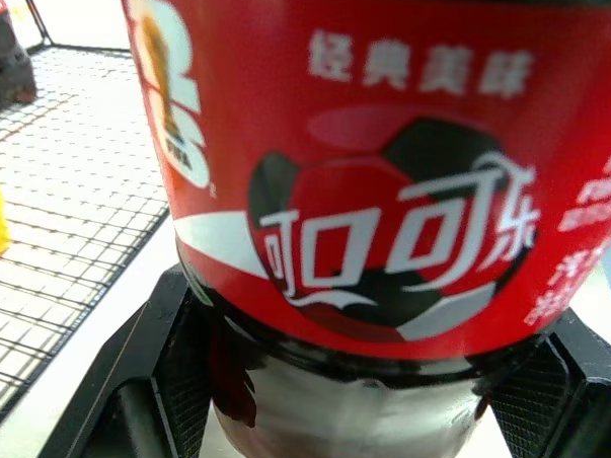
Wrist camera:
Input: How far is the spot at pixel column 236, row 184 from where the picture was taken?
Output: It's roughly 4.8cm from the lens.
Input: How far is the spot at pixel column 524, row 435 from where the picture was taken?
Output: It's roughly 6.8cm from the lens.
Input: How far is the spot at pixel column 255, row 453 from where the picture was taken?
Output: It's roughly 7.7cm from the lens.
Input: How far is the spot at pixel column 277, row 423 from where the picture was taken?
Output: It's roughly 6.5cm from the lens.
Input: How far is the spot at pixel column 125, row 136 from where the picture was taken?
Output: It's roughly 28.7cm from the lens.
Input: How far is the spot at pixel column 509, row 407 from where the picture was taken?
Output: It's roughly 7.1cm from the lens.
